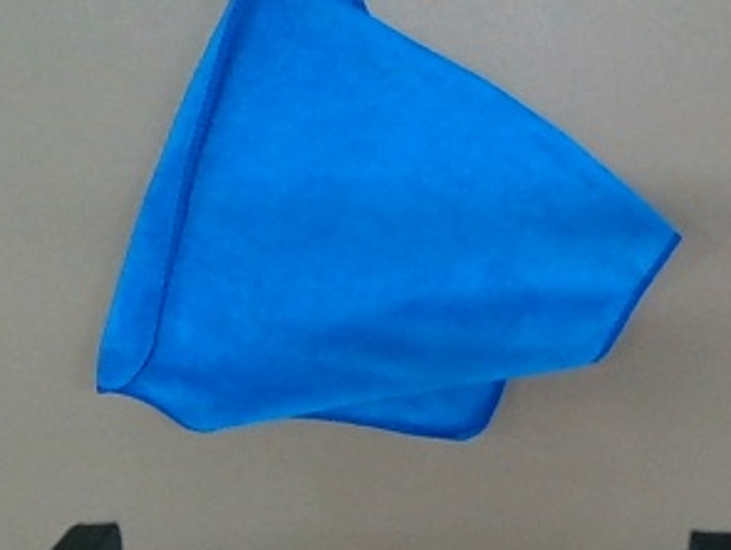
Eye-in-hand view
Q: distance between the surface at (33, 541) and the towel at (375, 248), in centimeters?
about 27.6 centimeters
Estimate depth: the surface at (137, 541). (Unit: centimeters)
about 61.1 centimeters
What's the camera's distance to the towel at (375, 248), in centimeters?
about 55.4 centimeters
